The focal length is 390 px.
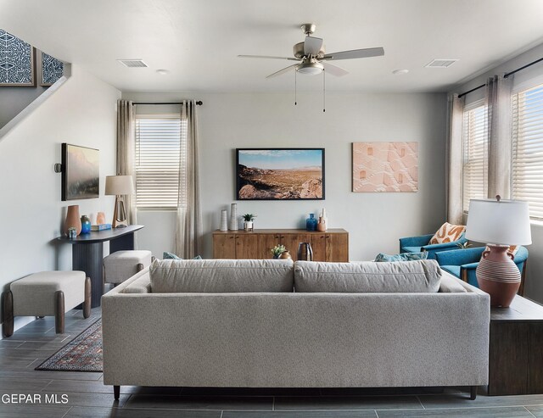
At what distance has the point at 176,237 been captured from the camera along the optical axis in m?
5.94

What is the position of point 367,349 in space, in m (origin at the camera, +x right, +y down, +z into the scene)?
(0.56, 0.82, 2.24)

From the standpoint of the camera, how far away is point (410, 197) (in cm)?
608

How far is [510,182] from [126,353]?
431 centimetres

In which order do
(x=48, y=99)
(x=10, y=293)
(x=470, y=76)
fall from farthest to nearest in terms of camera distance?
(x=470, y=76) → (x=48, y=99) → (x=10, y=293)

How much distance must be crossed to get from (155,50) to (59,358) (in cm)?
307

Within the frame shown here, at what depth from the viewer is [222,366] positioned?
2.26m

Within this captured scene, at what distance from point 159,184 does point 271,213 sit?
1827 millimetres

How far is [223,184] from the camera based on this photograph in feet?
19.8

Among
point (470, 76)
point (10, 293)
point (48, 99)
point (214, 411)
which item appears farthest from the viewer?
point (470, 76)

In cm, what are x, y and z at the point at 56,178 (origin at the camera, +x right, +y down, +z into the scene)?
(-237, -34, 426)

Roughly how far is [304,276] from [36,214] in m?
3.07

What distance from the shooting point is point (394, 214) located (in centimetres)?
609

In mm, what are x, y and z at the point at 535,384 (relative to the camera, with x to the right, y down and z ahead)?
(1598, 1062, 2334)

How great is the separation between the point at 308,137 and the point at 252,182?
1120 mm

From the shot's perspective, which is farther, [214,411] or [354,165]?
[354,165]

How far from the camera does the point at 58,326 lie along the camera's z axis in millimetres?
3426

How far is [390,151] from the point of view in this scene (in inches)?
237

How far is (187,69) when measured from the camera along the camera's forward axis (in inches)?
188

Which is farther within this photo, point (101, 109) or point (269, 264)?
point (101, 109)

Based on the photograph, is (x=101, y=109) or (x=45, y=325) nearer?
(x=45, y=325)

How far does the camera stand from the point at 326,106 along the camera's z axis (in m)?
6.00

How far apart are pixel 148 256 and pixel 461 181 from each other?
175 inches
